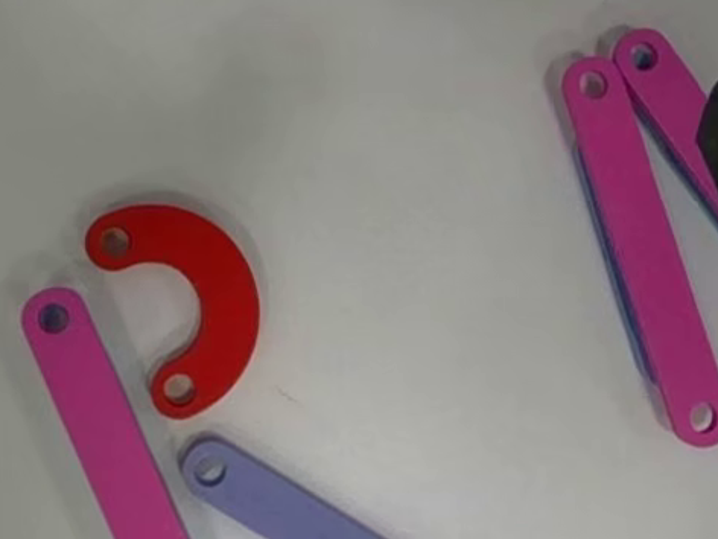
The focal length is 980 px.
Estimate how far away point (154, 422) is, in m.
0.311
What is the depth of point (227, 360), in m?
0.307
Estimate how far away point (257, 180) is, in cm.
32.0
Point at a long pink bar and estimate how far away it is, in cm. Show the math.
Position in the image: (629, 204)
Edges: (581, 60), (706, 446)
Apparent size = sqrt((706 - 581)^2 + (446 - 60)^2) = 406 px
Physical size: about 13.0 cm
Depth = focal length * physical size / apparent size = 980 * 13.0 / 406 = 31.4 cm
